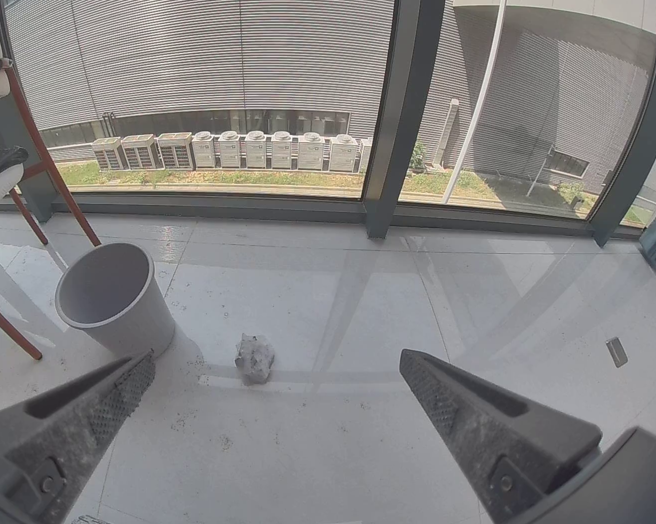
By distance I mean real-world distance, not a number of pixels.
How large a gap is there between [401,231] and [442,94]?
51.5 centimetres

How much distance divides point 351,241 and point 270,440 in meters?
0.661

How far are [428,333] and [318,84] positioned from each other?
0.800 metres

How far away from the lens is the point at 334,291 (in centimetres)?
77.8

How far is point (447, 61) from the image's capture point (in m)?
0.647

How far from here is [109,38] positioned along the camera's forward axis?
0.441 meters

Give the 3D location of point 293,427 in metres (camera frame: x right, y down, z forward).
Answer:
(-0.061, 0.359, 0.517)

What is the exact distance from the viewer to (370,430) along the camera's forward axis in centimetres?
53.6

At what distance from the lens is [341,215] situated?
96.9 centimetres

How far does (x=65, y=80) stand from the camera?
1.578 ft

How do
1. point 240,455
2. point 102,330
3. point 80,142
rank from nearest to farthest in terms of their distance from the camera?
point 102,330, point 240,455, point 80,142

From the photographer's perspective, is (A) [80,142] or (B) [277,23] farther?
(A) [80,142]

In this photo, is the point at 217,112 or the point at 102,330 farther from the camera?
the point at 217,112

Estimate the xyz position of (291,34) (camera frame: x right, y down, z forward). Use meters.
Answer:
(-0.078, -0.642, 0.566)

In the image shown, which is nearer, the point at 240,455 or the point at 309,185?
the point at 240,455

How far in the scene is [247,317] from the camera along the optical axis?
0.673 meters

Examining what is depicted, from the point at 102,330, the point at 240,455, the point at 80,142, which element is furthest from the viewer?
the point at 80,142

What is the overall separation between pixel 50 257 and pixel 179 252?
1.819ft

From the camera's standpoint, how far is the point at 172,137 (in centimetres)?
74.1

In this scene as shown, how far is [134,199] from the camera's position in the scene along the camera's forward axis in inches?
33.45

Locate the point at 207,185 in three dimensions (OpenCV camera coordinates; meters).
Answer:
(-0.462, -0.292, 0.903)

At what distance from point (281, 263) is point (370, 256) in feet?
1.001

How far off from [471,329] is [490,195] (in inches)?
24.54
